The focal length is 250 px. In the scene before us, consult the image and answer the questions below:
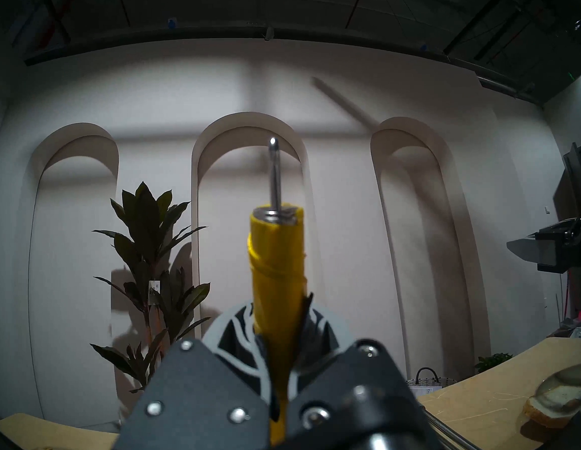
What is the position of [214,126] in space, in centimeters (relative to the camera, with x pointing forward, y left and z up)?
(172.5, 54.5, 71.9)

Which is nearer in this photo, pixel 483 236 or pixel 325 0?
pixel 483 236

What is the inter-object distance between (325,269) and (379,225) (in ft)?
1.653

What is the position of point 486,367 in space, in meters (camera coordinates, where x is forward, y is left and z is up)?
(1.429, -1.360, -0.977)

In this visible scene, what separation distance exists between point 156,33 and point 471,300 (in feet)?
11.309

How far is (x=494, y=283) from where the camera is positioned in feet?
5.722

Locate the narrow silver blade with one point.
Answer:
(273, 176)

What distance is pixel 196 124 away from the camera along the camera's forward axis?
5.412 feet

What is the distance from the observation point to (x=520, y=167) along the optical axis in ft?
7.995

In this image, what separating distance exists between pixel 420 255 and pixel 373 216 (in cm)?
58.9

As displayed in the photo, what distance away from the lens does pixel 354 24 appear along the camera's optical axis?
137.34 inches

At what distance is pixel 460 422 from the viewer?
279 mm

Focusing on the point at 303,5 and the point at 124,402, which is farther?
the point at 303,5

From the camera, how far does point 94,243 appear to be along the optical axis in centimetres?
150.4

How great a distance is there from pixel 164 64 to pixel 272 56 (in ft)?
2.837

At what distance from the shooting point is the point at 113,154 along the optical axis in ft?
5.498

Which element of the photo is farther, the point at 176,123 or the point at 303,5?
the point at 303,5

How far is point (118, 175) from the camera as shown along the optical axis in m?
1.469
